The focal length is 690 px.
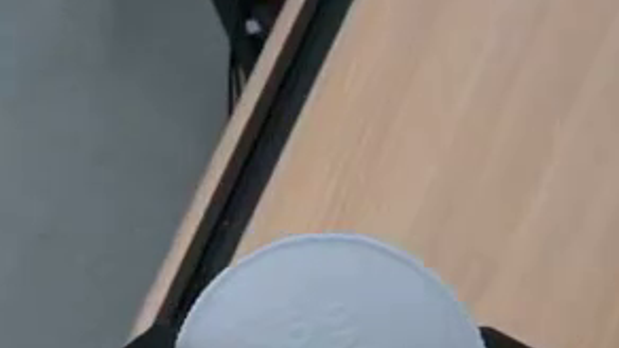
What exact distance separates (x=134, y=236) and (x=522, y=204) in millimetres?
992

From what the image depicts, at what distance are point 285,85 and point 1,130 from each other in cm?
108.4

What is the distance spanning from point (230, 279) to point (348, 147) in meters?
0.164

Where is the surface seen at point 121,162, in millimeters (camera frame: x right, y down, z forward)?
(-329, -20, 1191)

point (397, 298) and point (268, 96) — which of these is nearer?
point (397, 298)

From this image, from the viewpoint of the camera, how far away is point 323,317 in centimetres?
9.1

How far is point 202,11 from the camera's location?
124.9cm

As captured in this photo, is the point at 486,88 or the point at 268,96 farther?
the point at 268,96

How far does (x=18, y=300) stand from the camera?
1143 mm

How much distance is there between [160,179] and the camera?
117.8cm

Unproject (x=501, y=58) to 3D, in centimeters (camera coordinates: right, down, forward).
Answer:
(6.8, -4.0, 25.5)

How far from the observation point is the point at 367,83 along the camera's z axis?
25.6cm

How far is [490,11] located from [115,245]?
3.268 feet

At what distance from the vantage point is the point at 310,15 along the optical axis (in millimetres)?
296

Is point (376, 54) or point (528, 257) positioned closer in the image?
point (528, 257)

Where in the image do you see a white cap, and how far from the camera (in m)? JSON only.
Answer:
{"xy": [215, 315], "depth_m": 0.090}

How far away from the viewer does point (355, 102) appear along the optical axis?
255 mm

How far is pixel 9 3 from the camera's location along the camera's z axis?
128.3cm
